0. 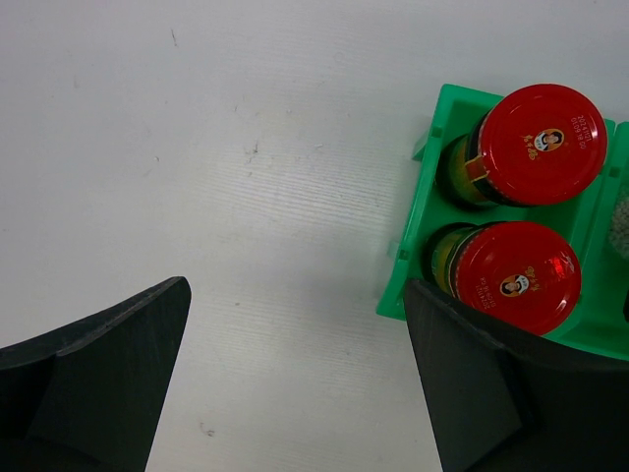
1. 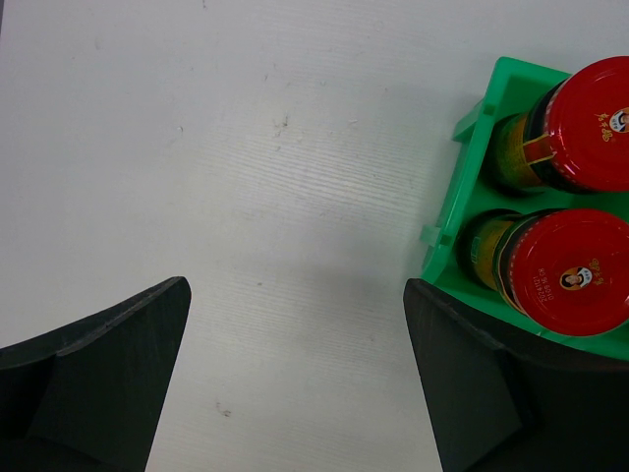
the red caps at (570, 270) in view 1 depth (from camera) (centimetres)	19.1
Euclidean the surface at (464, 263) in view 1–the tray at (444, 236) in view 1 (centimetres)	6.0
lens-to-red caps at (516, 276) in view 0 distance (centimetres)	20.8
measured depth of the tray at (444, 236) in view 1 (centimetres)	25.6
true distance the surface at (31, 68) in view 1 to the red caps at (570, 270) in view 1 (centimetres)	47.0
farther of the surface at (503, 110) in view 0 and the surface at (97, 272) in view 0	surface at (97, 272) in view 0
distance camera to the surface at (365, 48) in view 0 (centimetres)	34.7
